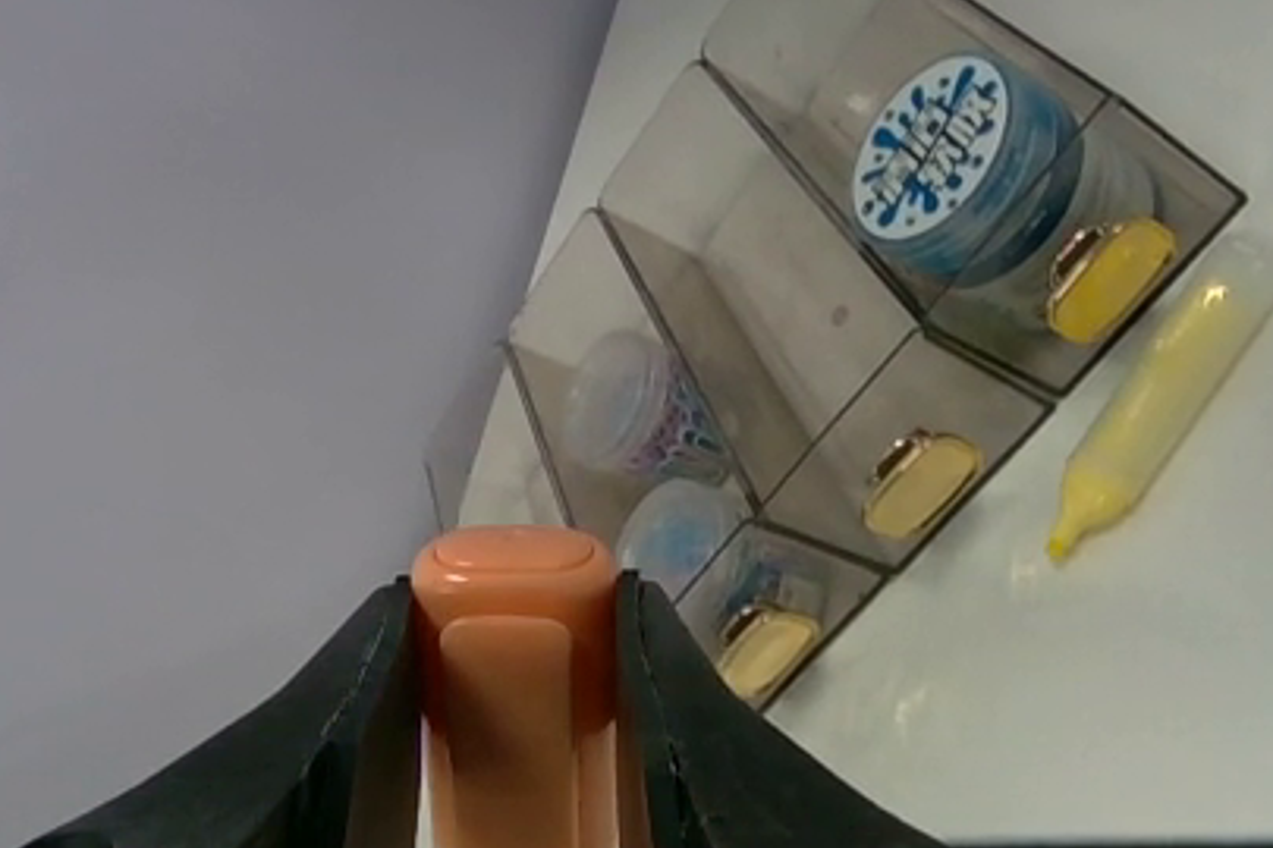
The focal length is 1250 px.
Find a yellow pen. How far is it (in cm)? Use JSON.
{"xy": [1239, 284], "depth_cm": 33.7}
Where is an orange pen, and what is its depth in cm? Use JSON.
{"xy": [513, 598], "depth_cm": 13.5}
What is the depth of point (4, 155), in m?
0.608
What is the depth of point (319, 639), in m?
0.705
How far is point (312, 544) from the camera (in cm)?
69.9
